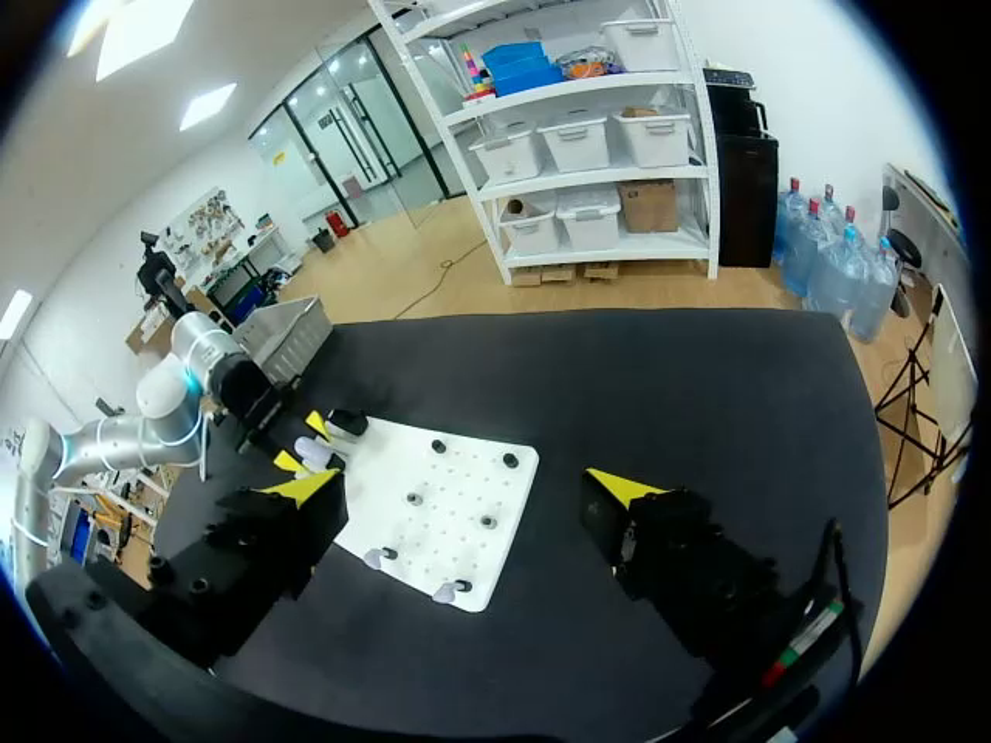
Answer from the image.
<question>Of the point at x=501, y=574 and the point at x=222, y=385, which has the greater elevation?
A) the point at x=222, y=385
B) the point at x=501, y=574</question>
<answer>A) the point at x=222, y=385</answer>
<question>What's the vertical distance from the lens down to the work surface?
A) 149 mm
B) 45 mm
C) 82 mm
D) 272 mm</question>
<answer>D) 272 mm</answer>
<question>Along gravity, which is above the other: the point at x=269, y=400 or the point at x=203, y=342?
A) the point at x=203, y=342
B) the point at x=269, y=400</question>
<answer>A) the point at x=203, y=342</answer>
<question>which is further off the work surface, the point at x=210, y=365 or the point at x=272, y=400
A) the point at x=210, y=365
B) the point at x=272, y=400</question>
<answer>A) the point at x=210, y=365</answer>
